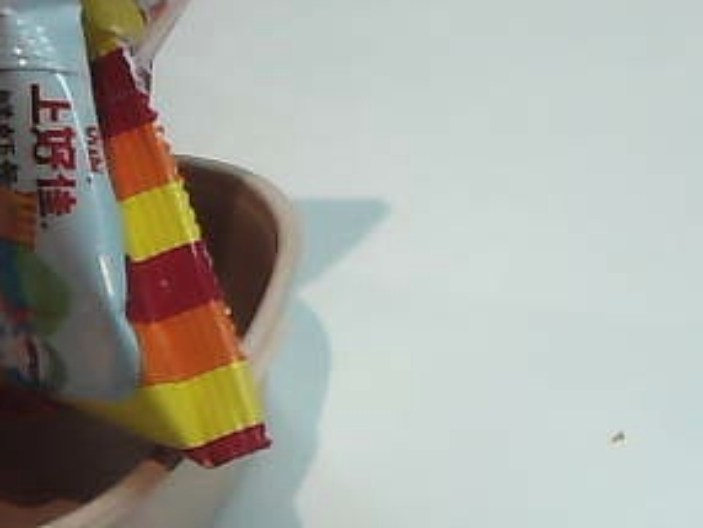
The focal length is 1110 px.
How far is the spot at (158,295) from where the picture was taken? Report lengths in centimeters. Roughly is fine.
19

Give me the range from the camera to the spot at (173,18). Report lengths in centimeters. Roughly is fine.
24

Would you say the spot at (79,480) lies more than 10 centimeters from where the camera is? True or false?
true

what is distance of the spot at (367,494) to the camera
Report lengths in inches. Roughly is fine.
10

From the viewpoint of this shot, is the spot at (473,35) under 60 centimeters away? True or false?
true

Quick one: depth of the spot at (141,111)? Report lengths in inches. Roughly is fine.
8

